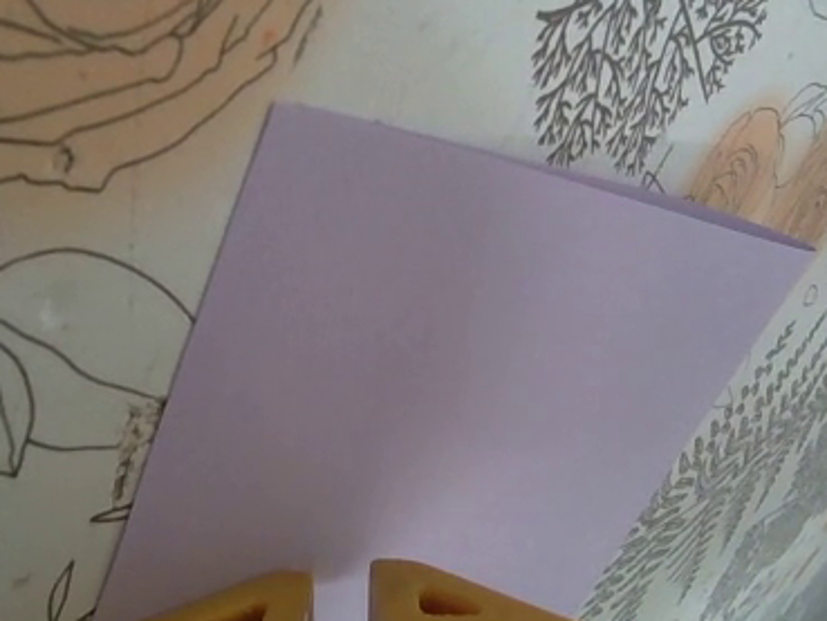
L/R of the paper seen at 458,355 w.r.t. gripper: right
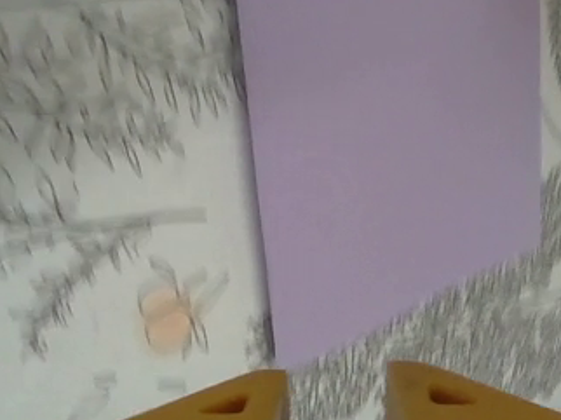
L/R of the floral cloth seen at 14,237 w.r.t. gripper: left
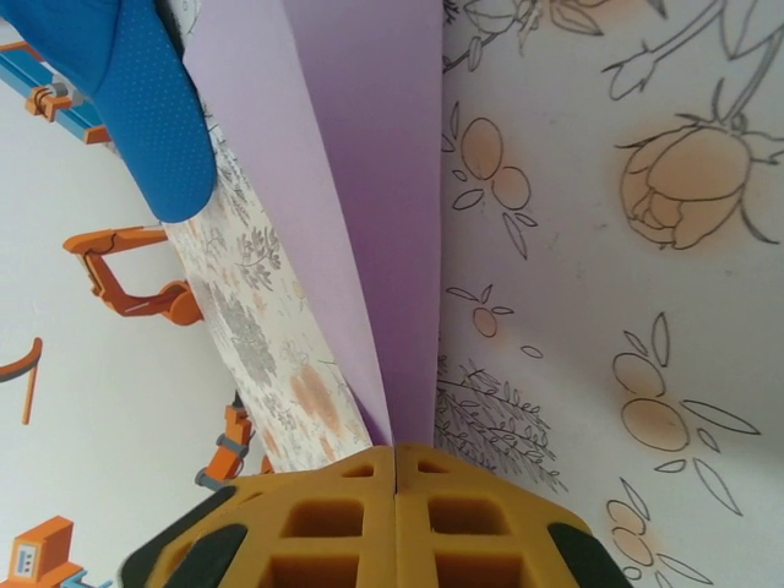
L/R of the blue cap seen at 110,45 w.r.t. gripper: left
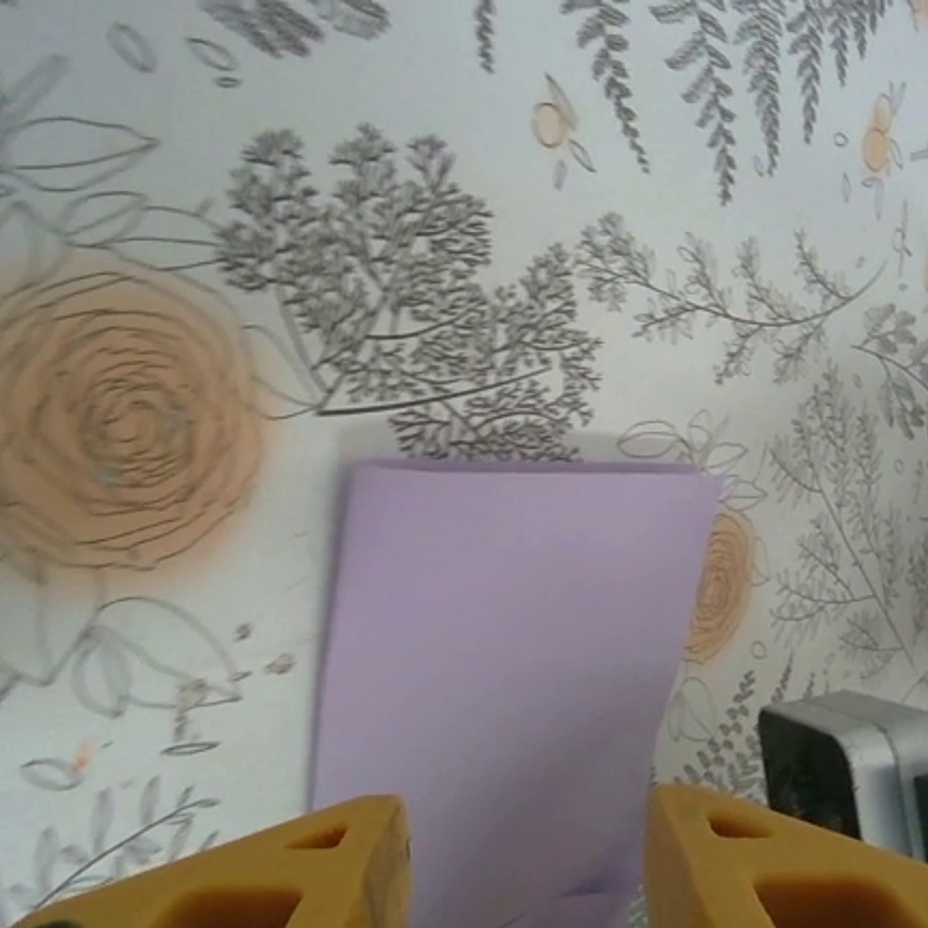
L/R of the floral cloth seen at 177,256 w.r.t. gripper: left
